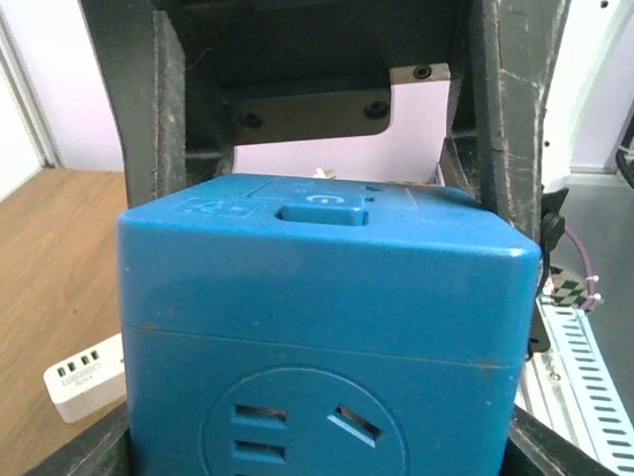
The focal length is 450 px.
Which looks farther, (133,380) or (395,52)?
(395,52)

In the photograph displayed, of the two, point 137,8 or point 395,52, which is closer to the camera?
point 137,8

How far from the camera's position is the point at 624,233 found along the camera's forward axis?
2.026ft

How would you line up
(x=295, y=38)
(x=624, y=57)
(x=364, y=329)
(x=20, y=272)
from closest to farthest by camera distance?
(x=364, y=329) < (x=295, y=38) < (x=20, y=272) < (x=624, y=57)

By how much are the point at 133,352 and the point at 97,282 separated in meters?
0.546

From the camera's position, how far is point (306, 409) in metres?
0.065

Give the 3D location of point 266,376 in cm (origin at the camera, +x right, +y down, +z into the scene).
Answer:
(-0.7, 2.0, 6.4)

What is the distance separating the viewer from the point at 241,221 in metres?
0.062

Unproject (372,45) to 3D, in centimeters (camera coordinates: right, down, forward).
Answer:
(1.5, -5.3, 12.7)

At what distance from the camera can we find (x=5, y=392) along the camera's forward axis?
425 mm

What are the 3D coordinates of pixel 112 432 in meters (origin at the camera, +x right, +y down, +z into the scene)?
(-0.034, 0.032, 0.073)

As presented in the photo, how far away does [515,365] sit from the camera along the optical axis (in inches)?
2.41

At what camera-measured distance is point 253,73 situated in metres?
0.134

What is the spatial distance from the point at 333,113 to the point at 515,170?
7.5cm

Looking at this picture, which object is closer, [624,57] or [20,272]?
[20,272]

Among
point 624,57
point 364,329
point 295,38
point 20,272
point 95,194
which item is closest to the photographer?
point 364,329

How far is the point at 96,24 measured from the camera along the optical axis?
0.097m

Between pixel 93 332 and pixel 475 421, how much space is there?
19.97 inches

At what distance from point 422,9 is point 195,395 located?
0.105 metres

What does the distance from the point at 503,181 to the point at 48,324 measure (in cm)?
54.4

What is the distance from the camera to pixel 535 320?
478 mm

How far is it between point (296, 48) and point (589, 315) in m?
0.500

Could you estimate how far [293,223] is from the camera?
6.3 centimetres
